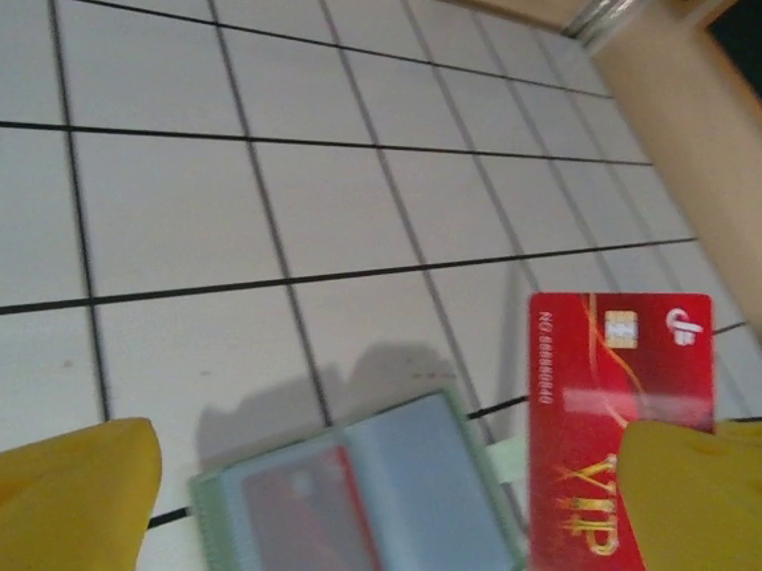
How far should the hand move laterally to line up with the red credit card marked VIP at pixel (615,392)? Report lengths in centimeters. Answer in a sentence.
The horizontal offset in the image from the tool tip to the red credit card marked VIP at pixel (615,392) is 6.8 centimeters to the right.
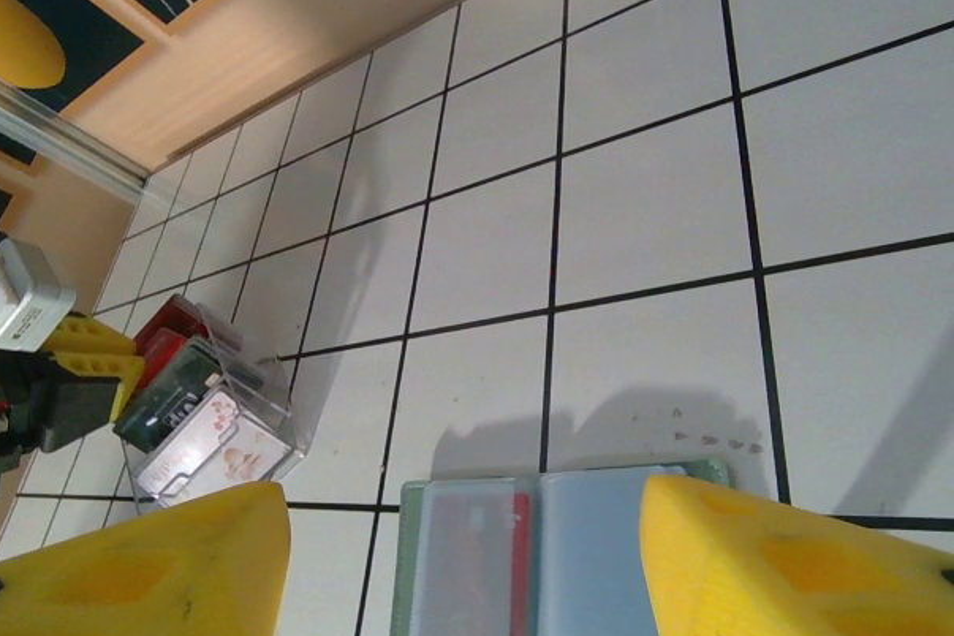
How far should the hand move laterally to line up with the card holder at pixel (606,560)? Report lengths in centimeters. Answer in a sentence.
The horizontal offset in the image from the tool tip to the card holder at pixel (606,560) is 6.0 centimeters to the right.
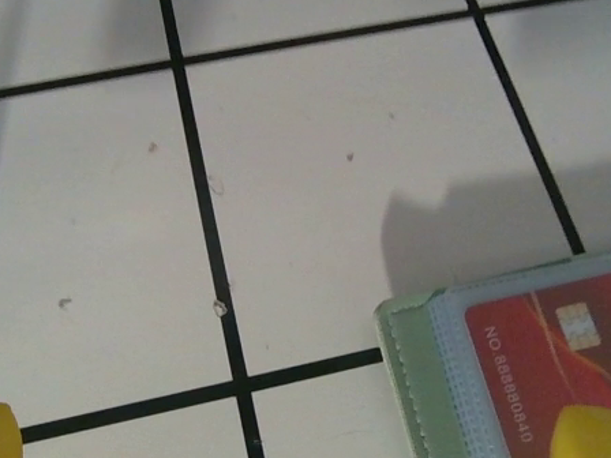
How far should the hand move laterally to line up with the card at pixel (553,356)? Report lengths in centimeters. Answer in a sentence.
The horizontal offset in the image from the tool tip to the card at pixel (553,356) is 6.5 centimeters to the right.
